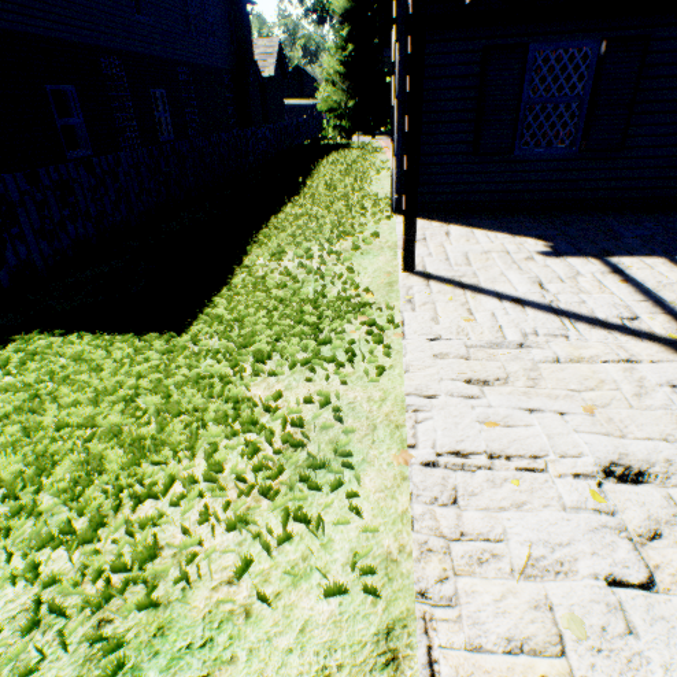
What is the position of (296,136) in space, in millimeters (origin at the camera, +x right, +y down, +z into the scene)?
(-2216, -10493, 22542)

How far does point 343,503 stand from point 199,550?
2.59 feet

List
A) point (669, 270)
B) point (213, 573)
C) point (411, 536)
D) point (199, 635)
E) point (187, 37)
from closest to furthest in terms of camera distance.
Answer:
point (199, 635)
point (213, 573)
point (411, 536)
point (669, 270)
point (187, 37)

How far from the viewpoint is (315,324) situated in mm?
4333

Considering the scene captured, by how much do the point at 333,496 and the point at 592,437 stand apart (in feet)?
5.45

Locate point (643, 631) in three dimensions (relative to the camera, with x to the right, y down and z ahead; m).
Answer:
(1.22, 1.17, 1.81)

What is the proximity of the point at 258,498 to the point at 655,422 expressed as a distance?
256 cm

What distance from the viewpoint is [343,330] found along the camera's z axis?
4.26 metres

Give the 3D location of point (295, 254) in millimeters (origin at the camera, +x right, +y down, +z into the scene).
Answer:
(-618, -1184, 6110)

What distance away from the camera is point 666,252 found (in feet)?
18.9

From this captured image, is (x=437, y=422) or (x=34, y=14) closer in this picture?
(x=437, y=422)

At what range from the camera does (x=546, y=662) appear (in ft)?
5.63

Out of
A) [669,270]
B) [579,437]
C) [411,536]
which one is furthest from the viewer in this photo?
[669,270]

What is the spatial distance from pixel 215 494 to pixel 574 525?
6.23 ft

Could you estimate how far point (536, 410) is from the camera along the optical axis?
3.04 m

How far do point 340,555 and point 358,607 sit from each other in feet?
0.87

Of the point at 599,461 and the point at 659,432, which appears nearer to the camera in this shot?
the point at 599,461

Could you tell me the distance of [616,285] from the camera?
4.88 meters

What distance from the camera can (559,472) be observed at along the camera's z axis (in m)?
2.55

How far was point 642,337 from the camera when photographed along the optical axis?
3868 mm

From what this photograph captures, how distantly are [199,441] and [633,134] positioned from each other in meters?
8.30

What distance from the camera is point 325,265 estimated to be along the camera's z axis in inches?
223

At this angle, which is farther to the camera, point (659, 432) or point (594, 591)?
point (659, 432)
